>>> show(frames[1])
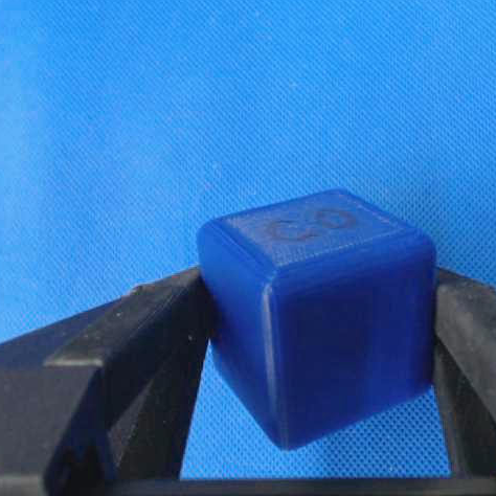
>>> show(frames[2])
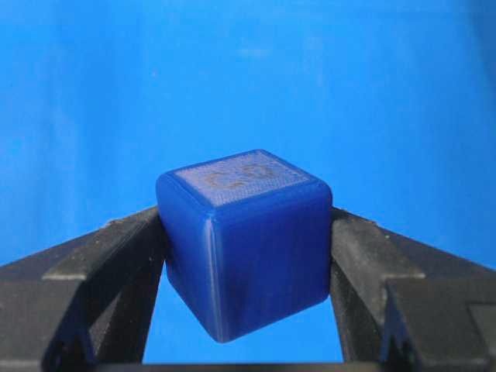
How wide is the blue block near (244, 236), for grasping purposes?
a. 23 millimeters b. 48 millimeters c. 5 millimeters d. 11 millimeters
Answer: b. 48 millimeters
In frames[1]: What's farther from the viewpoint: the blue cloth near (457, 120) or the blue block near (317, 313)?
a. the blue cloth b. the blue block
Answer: a. the blue cloth
